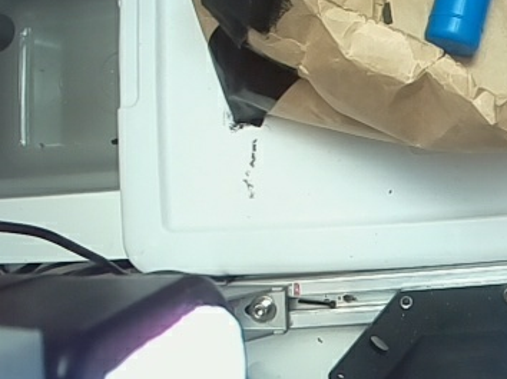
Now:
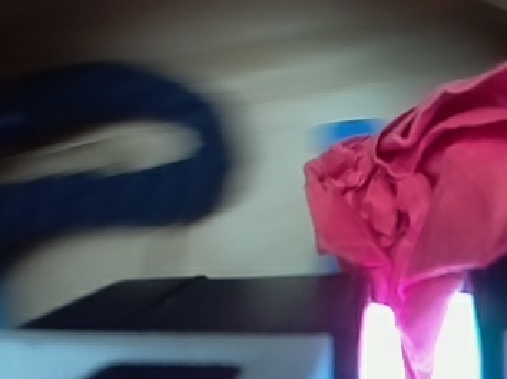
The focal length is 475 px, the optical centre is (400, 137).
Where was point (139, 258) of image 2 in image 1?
out of view
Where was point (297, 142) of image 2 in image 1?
out of view
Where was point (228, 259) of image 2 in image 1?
out of view
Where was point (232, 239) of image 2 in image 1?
out of view
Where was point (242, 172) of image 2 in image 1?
out of view
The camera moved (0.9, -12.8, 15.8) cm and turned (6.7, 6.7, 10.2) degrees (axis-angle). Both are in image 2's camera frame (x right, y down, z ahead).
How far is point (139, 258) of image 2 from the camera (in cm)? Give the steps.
Same point in image 1: out of view, so can't triangulate
Depth ≈ 15.5 cm
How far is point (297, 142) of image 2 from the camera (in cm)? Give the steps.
Same point in image 1: out of view, so can't triangulate
Depth ≈ 16.6 cm
